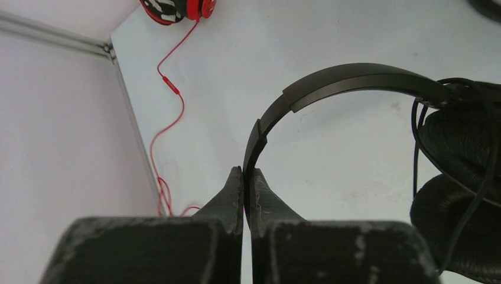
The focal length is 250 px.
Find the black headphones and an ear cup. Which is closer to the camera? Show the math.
Black headphones: pixel (456, 204), depth ≈ 15.7 cm
Ear cup: pixel (454, 133), depth ≈ 12.3 cm
Depths: 12.3 < 15.7
Closer: ear cup
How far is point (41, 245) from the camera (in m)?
0.429
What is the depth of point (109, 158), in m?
0.588
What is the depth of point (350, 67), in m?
0.115
